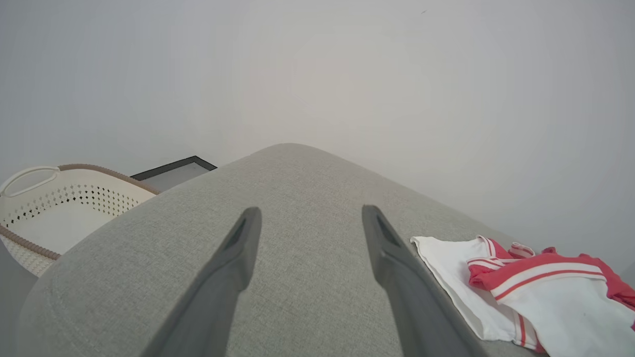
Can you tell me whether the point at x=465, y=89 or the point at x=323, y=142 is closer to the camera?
The point at x=465, y=89 is in front.
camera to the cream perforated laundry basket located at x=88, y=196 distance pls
It's about 60.5 cm away.
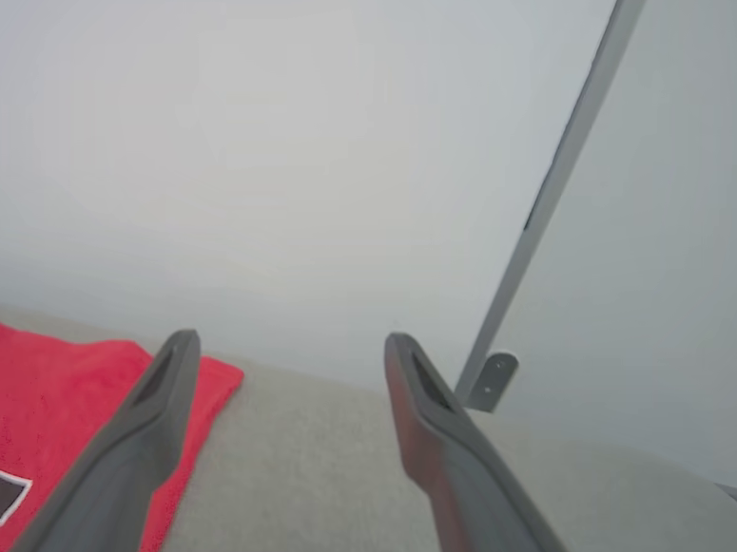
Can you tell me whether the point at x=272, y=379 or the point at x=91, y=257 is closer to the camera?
The point at x=272, y=379 is in front.
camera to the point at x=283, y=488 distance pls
It's about 32.0 cm away.
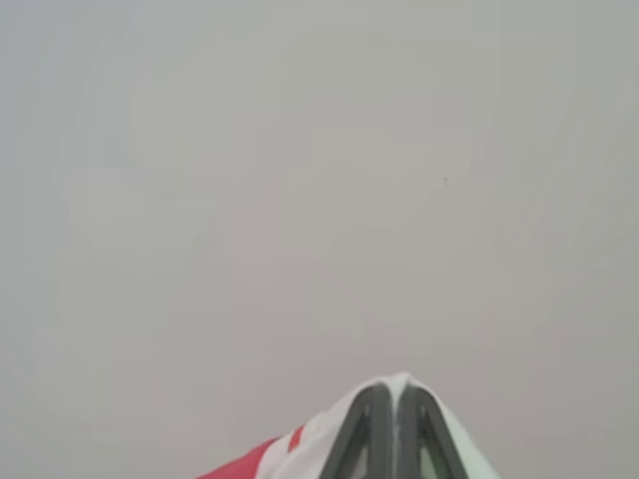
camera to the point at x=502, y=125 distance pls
It's about 47.2 cm away.
